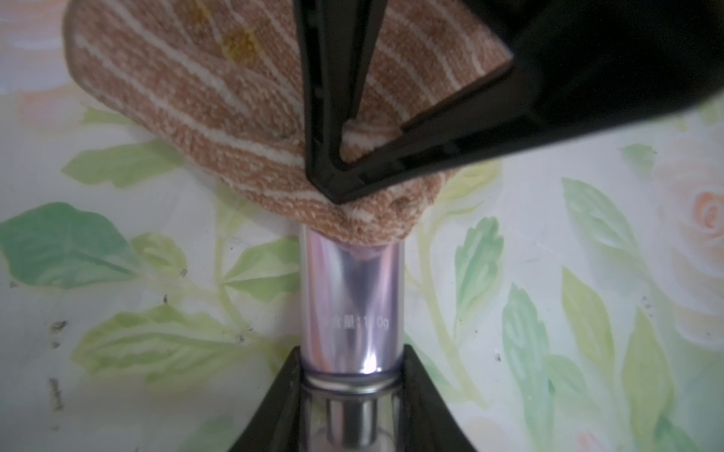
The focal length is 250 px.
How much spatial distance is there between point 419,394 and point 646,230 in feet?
0.505

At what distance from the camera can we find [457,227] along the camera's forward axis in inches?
4.62

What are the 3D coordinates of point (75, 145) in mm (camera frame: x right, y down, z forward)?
(-116, -29, 104)

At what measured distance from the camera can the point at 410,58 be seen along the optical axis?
0.294 ft

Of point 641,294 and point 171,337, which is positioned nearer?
point 171,337

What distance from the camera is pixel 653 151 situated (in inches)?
5.62

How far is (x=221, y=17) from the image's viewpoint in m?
0.092

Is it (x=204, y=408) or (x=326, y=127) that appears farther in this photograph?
(x=204, y=408)

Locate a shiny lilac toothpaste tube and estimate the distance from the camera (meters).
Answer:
(353,305), 0.080 meters

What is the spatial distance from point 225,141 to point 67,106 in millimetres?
90

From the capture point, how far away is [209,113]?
77 millimetres

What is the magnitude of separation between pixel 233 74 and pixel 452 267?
0.108 metres

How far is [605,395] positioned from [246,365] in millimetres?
153

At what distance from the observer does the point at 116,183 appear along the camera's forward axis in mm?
103

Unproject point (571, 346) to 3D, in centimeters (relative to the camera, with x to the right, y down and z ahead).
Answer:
(9.7, 5.3, 11.4)

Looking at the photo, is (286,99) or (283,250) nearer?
(286,99)

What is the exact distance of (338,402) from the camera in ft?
0.245

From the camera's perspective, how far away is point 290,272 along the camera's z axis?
0.341 ft
